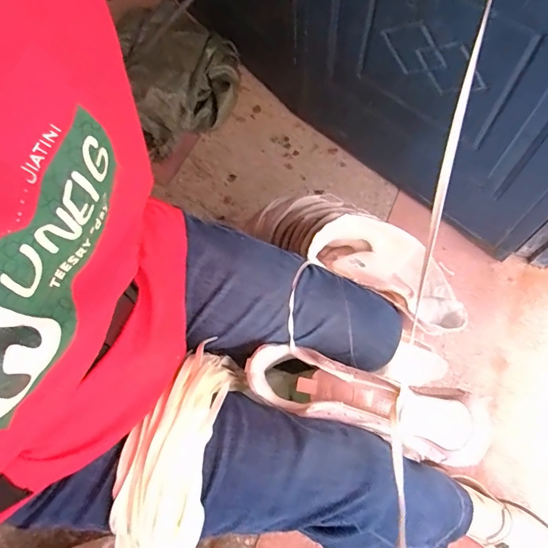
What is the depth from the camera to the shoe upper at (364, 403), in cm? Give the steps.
Opposite edges: (245, 373), (490, 439)
Real span parallel to the image plane ≈ 26.9 cm
Span in pixels = √((490 - 245)² + (439 - 373)²) = 254 px
Focal length ≈ 410 px
Depth = focal length × real span / span in pixels = 410 × 26.9 / 254 = 43.4 cm
